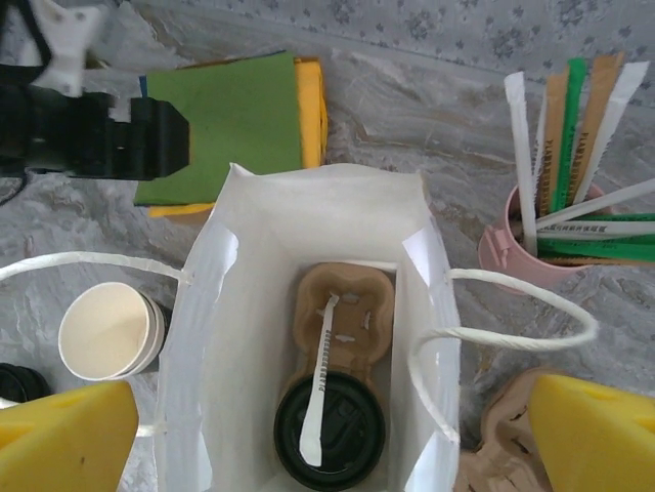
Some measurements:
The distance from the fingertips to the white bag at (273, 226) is 236 mm.
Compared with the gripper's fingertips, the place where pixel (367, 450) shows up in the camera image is lower.
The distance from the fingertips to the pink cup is 323 mm.
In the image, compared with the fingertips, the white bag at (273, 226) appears higher.
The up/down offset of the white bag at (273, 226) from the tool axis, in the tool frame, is 49 mm down.
